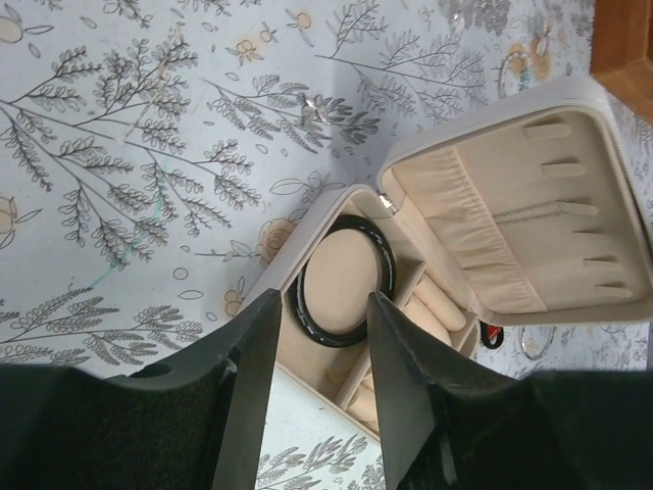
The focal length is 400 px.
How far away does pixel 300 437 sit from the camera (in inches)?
8.89

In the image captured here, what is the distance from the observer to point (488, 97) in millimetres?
320

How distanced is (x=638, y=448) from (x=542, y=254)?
22.2 cm

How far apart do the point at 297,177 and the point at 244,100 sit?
47mm

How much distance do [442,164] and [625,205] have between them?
0.085 m

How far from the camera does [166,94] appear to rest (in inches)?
6.91

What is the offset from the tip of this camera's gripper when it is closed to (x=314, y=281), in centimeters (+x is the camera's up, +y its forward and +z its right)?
(0.2, 7.1, -0.4)

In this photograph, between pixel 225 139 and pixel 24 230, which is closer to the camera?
pixel 24 230

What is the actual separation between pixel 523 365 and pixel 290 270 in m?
0.293

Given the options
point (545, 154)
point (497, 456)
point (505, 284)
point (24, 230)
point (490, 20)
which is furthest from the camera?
point (490, 20)

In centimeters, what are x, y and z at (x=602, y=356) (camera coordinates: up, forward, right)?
(-13.3, 48.9, 34.2)

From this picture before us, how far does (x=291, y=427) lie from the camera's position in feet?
0.727

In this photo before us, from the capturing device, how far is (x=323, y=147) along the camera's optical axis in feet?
0.744

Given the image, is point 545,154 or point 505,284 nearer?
point 545,154

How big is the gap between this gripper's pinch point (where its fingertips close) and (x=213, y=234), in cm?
7.1

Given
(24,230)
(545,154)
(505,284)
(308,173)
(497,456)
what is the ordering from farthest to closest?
(505,284) > (308,173) > (545,154) > (24,230) > (497,456)

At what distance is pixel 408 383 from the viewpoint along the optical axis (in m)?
0.077

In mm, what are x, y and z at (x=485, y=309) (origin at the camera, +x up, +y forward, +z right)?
(-42, 281, 111)

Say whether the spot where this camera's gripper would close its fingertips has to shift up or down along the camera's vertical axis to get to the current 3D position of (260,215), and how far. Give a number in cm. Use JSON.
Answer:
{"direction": "up", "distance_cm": 3.6}

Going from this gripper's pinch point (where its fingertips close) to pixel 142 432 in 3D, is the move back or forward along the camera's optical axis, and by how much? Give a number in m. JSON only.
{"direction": "back", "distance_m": 0.100}

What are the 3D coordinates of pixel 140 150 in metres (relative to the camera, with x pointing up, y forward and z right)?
(0.043, 0.170, -0.081)

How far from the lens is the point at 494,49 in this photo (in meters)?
0.323

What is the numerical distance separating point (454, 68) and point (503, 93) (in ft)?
0.219

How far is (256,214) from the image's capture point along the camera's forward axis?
20.4 cm

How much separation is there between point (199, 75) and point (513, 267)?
0.207 m

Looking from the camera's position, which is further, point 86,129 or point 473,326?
point 473,326

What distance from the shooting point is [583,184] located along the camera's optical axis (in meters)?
0.182
